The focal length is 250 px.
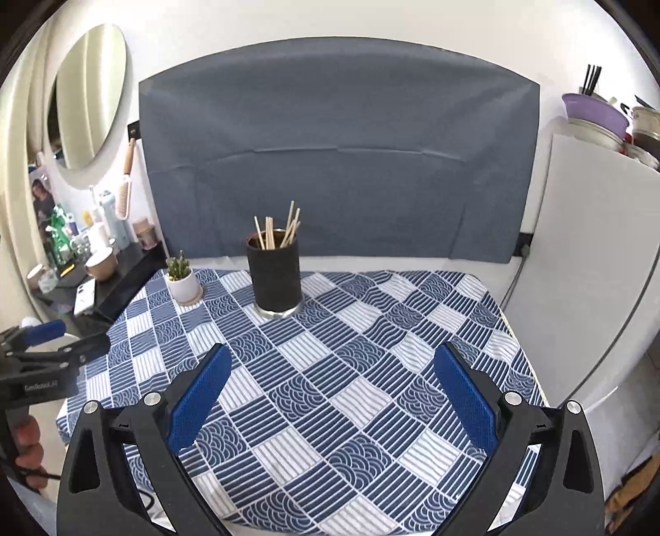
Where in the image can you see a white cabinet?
(598, 268)

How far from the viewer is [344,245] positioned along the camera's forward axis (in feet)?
2.322

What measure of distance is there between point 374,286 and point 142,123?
83.2 cm

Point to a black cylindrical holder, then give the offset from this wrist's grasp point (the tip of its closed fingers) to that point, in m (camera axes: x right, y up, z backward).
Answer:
(274, 280), offset (-0.107, 0.025, -0.360)

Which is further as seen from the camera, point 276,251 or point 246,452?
point 276,251

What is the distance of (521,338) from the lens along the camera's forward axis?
67.9 centimetres

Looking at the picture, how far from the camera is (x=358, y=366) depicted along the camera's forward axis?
42.9 centimetres

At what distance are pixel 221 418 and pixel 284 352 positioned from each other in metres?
0.173

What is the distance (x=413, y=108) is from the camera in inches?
19.21

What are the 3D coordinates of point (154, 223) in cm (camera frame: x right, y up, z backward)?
(-57.8, 17.0, -68.5)

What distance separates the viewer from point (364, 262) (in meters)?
0.733

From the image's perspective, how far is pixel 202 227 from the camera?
691 mm

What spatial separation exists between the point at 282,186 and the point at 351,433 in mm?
566

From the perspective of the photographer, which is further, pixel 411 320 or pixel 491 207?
pixel 491 207

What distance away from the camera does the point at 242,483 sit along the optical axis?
24.6cm

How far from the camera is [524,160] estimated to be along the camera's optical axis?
51.6 cm

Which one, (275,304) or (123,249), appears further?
(123,249)

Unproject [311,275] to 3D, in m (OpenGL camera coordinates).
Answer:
(-0.046, -0.003, -0.668)

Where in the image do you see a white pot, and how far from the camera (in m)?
[183, 284], 0.528 m

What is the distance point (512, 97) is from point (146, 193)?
112.2 centimetres
